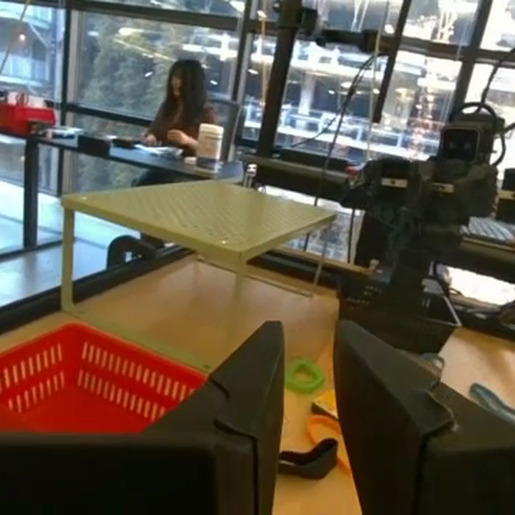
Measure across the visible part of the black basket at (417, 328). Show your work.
Actual size: about 14.2 cm
Edge pixels: (339, 302), (454, 330)
Apparent size = sqrt((454 - 339)^2 + (330 - 302)^2) = 118 px
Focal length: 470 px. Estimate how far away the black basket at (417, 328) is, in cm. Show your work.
Depth = focal length * actual size / apparent size = 470 * 14.2 / 118 = 56.6 cm
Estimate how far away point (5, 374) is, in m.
0.337
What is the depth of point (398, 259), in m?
0.711
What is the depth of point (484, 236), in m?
1.014
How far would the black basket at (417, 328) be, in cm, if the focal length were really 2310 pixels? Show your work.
Depth = focal length * actual size / apparent size = 2310 * 14.2 / 118 = 278.0 cm
